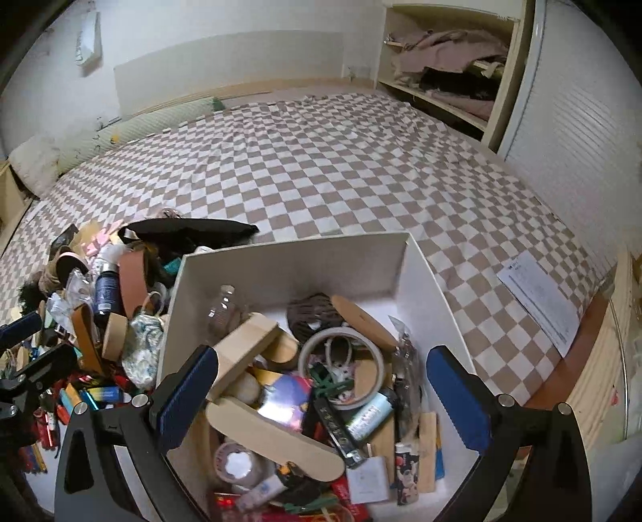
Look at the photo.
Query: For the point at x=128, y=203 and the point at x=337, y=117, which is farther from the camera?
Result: the point at x=337, y=117
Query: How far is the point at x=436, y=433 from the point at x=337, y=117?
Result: about 97.4 cm
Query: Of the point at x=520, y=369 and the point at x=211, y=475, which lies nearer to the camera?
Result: the point at x=211, y=475
